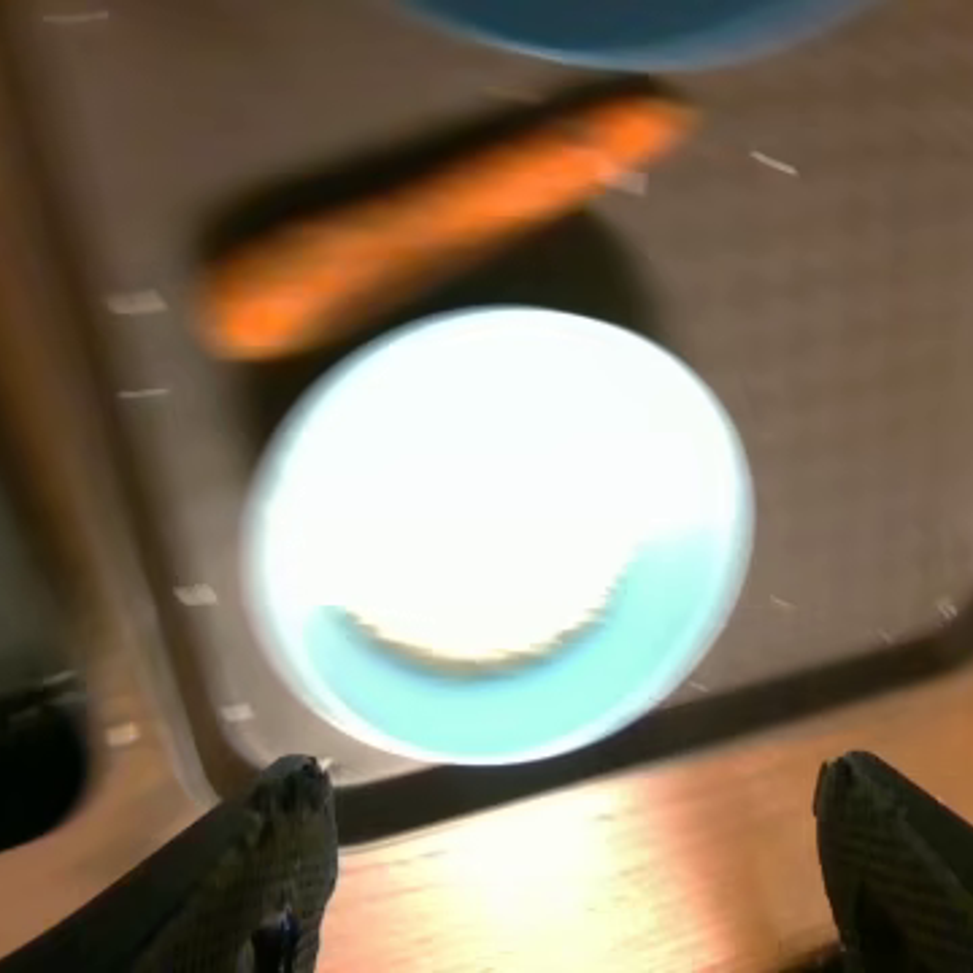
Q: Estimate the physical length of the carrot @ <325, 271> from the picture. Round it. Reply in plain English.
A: Physically, the carrot @ <325, 271> is about 5 inches in length.
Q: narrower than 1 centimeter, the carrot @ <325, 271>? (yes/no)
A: No
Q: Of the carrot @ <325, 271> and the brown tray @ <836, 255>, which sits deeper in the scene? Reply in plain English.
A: Comparing the brown tray @ <836, 255> and the carrot @ <325, 271>, the more distant object is the brown tray.
